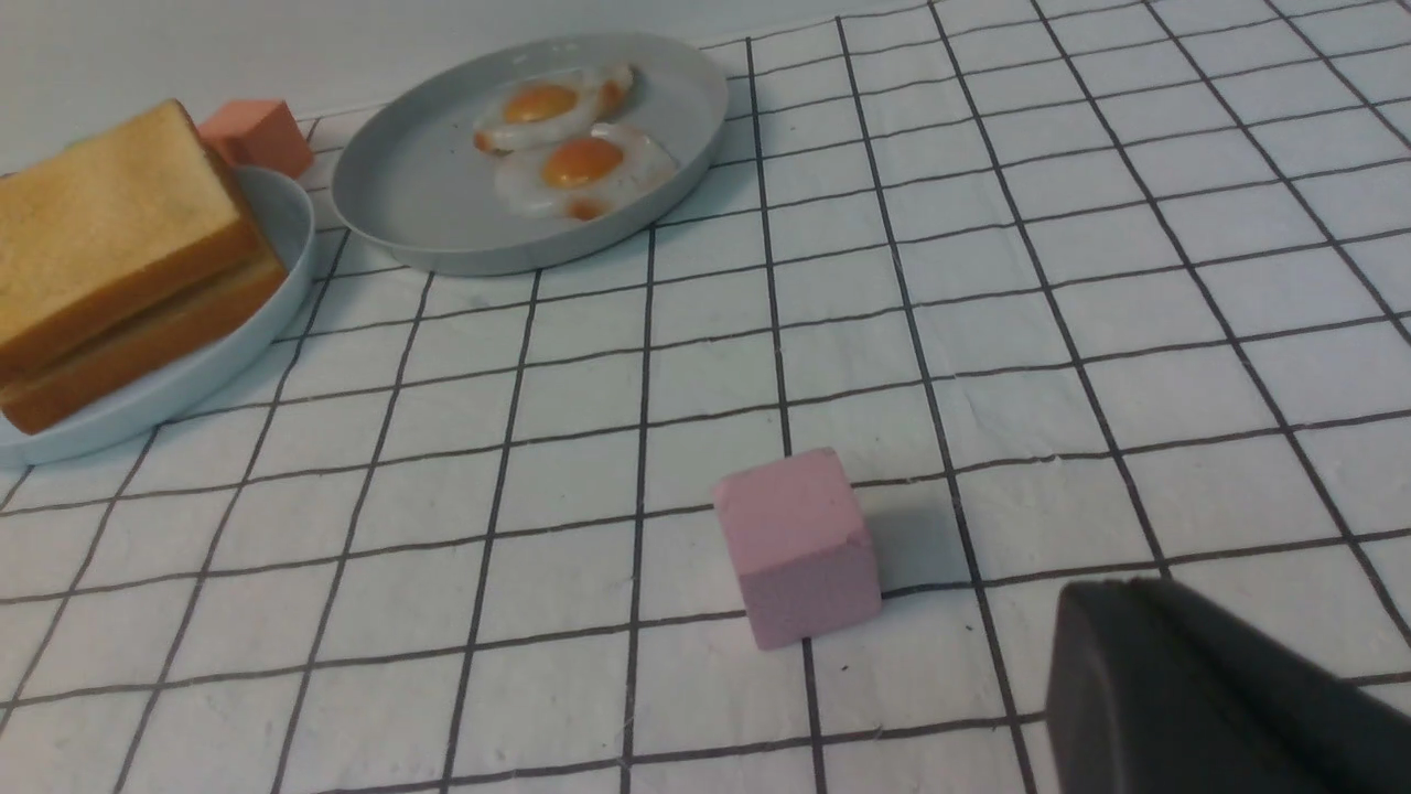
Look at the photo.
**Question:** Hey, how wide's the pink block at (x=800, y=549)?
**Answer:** 3.3 cm

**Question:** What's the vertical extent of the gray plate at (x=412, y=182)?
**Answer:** It stands 1.8 cm high.

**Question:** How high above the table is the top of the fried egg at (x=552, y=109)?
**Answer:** Its top is 1.6 cm up.

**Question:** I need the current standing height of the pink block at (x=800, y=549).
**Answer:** Its top is 3.6 cm up.

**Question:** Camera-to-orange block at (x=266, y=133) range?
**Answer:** Somewhere near 49.3 cm.

